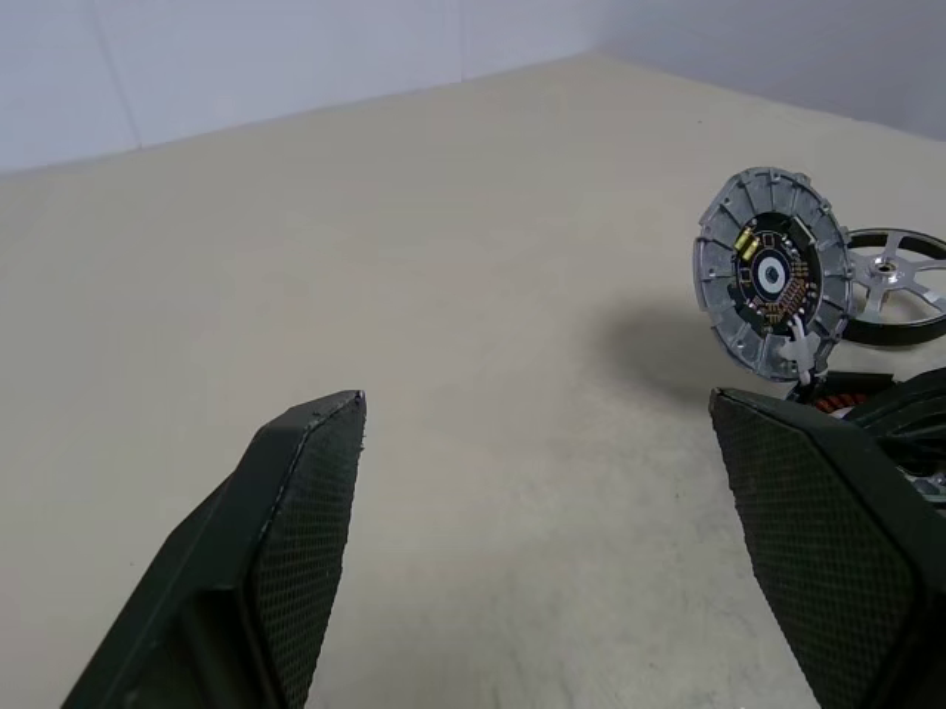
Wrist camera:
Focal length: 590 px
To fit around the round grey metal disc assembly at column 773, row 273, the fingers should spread 0.064 metres.
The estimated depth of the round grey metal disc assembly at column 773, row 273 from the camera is 0.229 metres.
